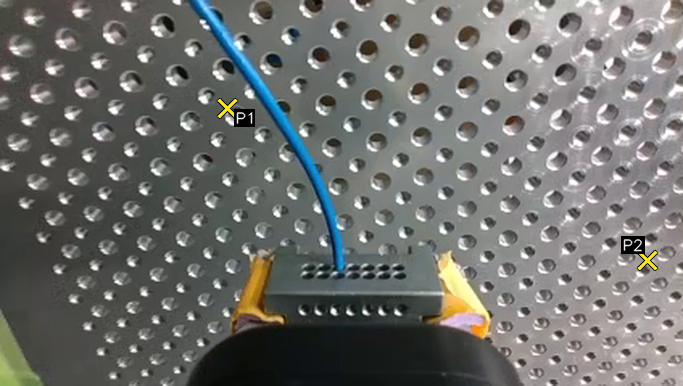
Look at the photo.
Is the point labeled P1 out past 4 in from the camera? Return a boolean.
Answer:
True
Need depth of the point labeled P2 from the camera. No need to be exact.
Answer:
10 in.
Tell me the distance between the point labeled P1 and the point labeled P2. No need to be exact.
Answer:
9 in.
